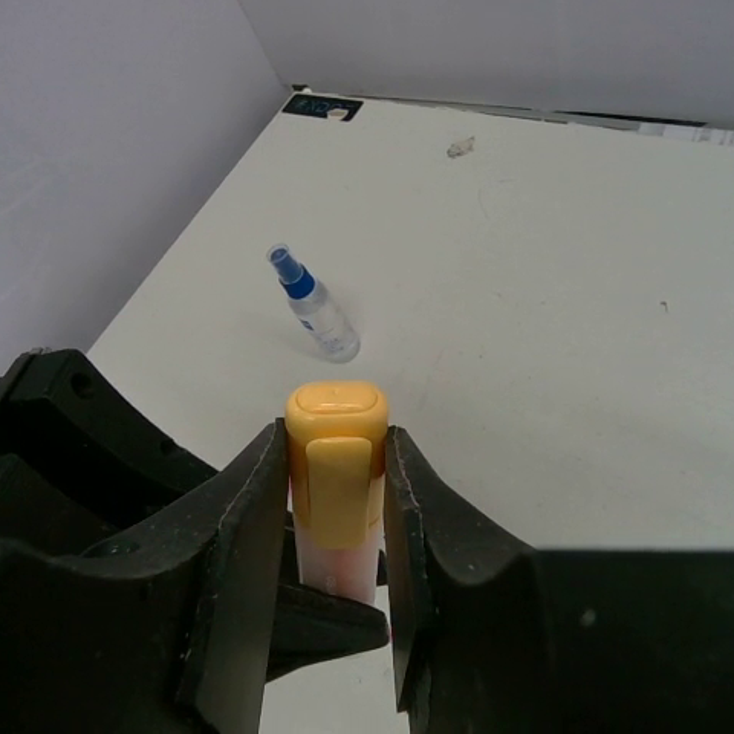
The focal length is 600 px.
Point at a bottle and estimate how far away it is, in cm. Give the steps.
Location: (320, 314)
Endpoints: (296, 314), (327, 292)
Size in pixels = sqrt((327 - 296)**2 + (314 - 292)**2) = 38 px
Actual size ~ 2.9 cm
Distance = focal length * actual size / size in pixels = 600 * 2.9 / 38 = 45.8 cm
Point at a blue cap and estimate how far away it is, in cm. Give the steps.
Location: (295, 279)
Endpoints: (274, 246), (307, 295)
Size in pixels = sqrt((307 - 274)**2 + (295 - 246)**2) = 59 px
Actual size ~ 4.3 cm
Distance = focal length * actual size / size in pixels = 600 * 4.3 / 59 = 43.7 cm
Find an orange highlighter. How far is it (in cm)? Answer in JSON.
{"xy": [337, 421], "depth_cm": 13.1}
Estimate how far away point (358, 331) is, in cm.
53.2
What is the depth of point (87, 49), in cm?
58.1
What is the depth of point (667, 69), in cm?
50.9
